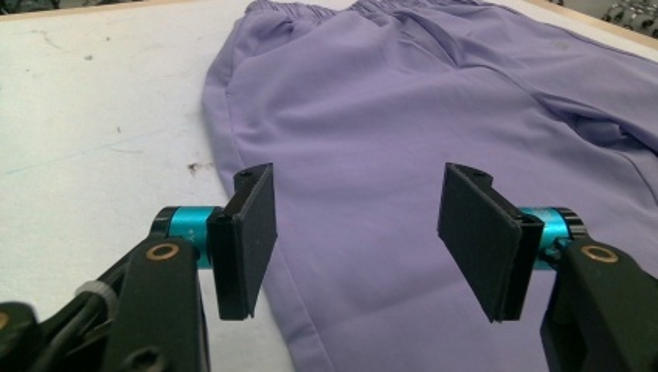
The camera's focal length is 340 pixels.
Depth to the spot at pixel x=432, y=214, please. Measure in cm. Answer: 17.2
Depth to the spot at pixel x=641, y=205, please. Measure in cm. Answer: 19.1
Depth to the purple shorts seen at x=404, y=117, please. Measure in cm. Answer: 23.1
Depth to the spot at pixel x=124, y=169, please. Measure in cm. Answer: 17.5
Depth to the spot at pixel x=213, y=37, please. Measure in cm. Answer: 29.3
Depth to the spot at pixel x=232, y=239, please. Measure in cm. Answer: 7.5
